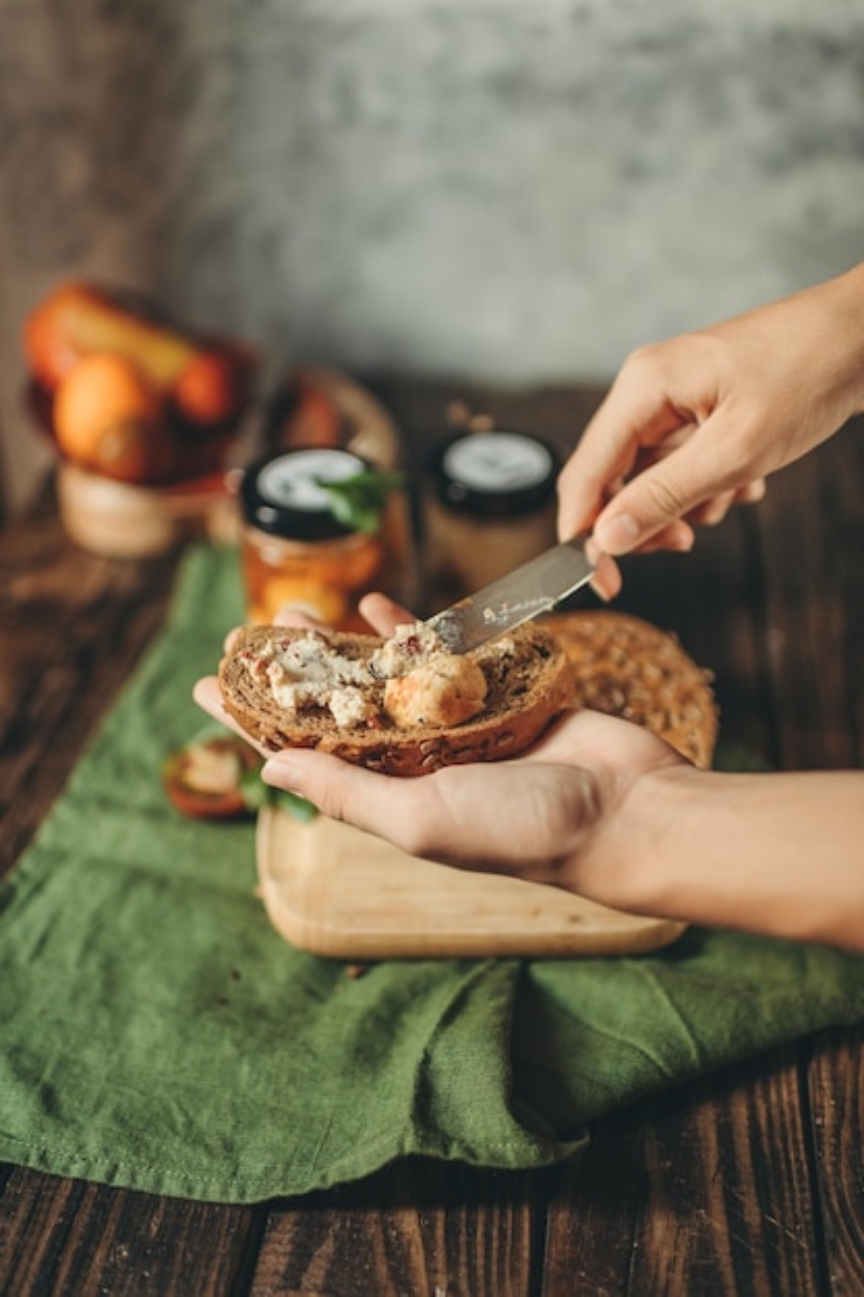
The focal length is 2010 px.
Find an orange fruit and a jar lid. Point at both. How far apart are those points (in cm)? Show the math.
Orange fruit: pixel (110, 419), depth ~ 100.4 cm
Jar lid: pixel (297, 492), depth ~ 91.8 cm
Difference in the image plane ~ 10.8 cm
Depth difference = 100.4 - 91.8 = 8.6 cm
Distance = sqrt(difference in the image plane**2 + depth difference**2) = sqrt(10.8**2 + 8.6**2) = 13.8 cm
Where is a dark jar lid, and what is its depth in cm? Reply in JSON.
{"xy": [496, 473], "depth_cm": 95.0}
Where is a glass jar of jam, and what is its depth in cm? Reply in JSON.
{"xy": [313, 539], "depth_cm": 90.8}
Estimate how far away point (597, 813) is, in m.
0.717
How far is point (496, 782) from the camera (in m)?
0.713
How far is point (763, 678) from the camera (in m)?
0.974
